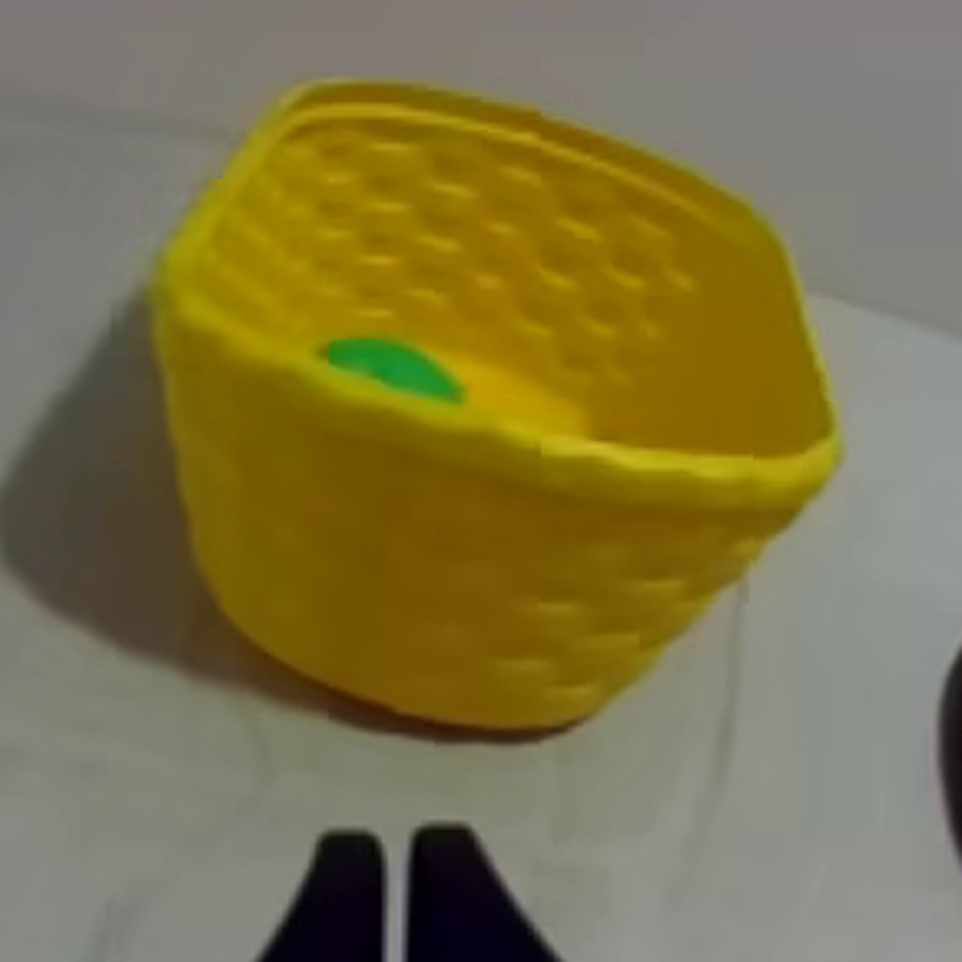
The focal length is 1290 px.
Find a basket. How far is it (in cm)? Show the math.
Location: (462, 552)
Edges: (163, 257), (754, 552)
Size in pixels = sqrt((754 - 163)^2 + (552 - 257)^2) = 661 px
Actual size: about 17.4 cm
Depth = focal length * actual size / size in pixels = 1290 * 17.4 / 661 = 34.0 cm
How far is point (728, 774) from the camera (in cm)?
40.1
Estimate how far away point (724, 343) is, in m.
0.450
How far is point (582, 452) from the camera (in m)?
0.295
